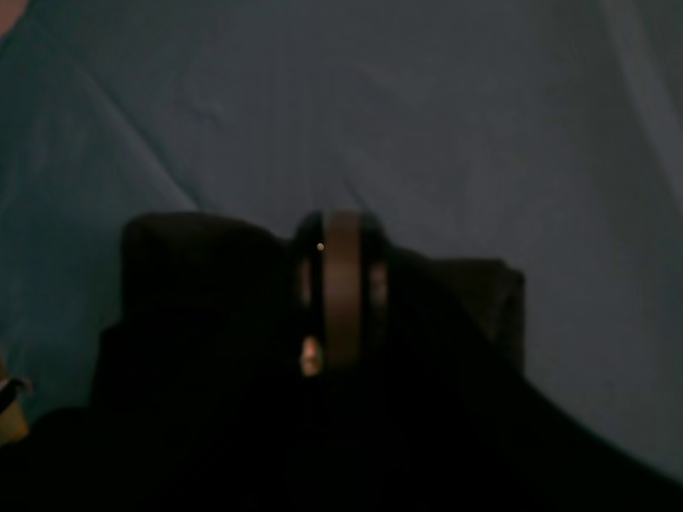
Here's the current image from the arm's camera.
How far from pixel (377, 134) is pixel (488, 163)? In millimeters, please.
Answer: 56 millimeters
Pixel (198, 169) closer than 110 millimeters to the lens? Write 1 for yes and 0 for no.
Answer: 0
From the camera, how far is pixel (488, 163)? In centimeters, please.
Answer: 19.1 centimeters
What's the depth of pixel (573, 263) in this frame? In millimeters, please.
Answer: 166 millimeters
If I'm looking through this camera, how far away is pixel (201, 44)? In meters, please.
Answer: 0.300 meters
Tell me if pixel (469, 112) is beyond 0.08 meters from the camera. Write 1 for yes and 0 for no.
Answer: 1
